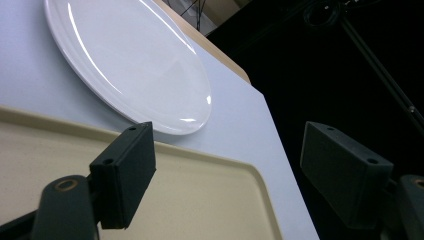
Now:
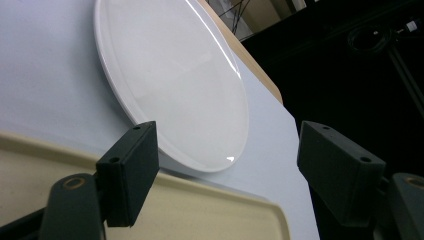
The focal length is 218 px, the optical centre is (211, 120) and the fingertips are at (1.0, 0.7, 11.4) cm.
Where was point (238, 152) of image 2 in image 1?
[204, 118]
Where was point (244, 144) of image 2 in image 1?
[209, 112]
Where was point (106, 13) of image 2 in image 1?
[57, 14]
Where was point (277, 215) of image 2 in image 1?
[253, 174]
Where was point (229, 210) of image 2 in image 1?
[204, 169]
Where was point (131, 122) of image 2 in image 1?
[101, 100]
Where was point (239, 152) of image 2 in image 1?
[205, 118]
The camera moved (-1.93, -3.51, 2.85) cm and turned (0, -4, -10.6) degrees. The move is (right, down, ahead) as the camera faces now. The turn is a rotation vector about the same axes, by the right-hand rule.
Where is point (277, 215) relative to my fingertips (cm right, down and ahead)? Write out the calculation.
Match in image 1: (253, 174)
Lens distortion: small
Corrected for the turn = (253, 174) rotated by (0, 4, 10.6) degrees = (258, 183)
Shift in y = 183 − 215 = -32 px
Pixels from centre = 183 − 120 = 63 px
Depth = (focal length × move down − pixels from centre × move ahead) ÷ shift = (218 × (-3.51) − 63 × 2.85) ÷ (-32) = (-765.18 − 179.55) ÷ (-32) = -944.73 ÷ (-32) = 29.5 cm
Right of the camera = (x − centre x) × depth ÷ focal length = (277 − 211) × 29.5 ÷ 218 = 8.9 cm
Down from the camera = (y − centre y) × depth ÷ focal length = (215 − 120) × 29.5 ÷ 218 = 12.9 cm
From the fingertips = (right, down, depth) − fingertips = (8.9, 12.9, 29.5) − (1.0, 0.7, 11.4) = (7.9, 12.2, 18.1) cm
Would the fingertips close on that exact spot? no
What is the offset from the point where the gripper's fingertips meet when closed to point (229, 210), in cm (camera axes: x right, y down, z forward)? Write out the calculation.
Match in image 1: (204, 169)
Lens distortion: small
Corrected for the turn = (204, 169) rotated by (0, 4, 10.6) degrees = (210, 168)
Shift in y = 168 − 210 = -42 px
Pixels from centre = 168 − 120 = 48 px
Depth = (focal length × move down − pixels from centre × move ahead) ÷ shift = (218 × (-3.51) − 48 × 2.85) ÷ (-42) = (-765.18 − 136.8) ÷ (-42) = -901.98 ÷ (-42) = 21.5 cm
Right of the camera = (x − centre x) × depth ÷ focal length = (229 − 211) × 21.5 ÷ 218 = 1.8 cm
Down from the camera = (y − centre y) × depth ÷ focal length = (210 − 120) × 21.5 ÷ 218 = 8.9 cm
From the fingertips = (right, down, depth) − fingertips = (1.8, 8.9, 21.5) − (1.0, 0.7, 11.4) = (0.8, 8.2, 10.1) cm
Would the fingertips close on that exact spot? no
